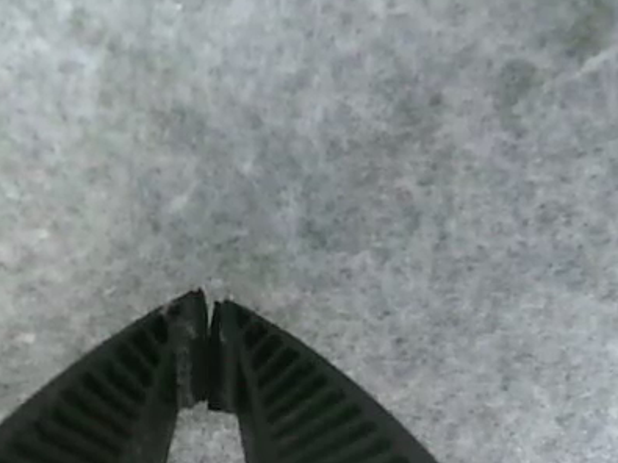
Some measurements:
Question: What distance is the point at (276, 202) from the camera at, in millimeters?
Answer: 121 millimeters

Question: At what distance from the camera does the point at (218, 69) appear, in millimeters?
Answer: 111 millimeters

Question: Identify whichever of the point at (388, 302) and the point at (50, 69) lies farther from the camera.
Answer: the point at (388, 302)

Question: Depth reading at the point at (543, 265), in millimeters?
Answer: 134 millimeters

